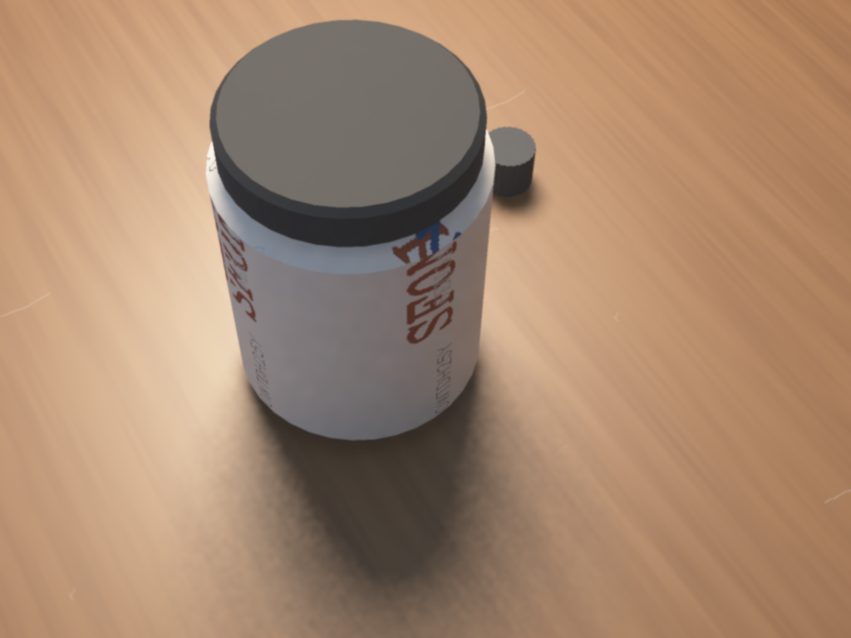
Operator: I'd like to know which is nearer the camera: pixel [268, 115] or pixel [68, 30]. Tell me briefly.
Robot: Pixel [268, 115] is closest.
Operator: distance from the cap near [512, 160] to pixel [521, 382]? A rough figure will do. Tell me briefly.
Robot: ~8 centimetres
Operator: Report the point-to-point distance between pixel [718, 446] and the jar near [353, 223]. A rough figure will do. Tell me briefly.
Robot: Straight line: 15 centimetres.
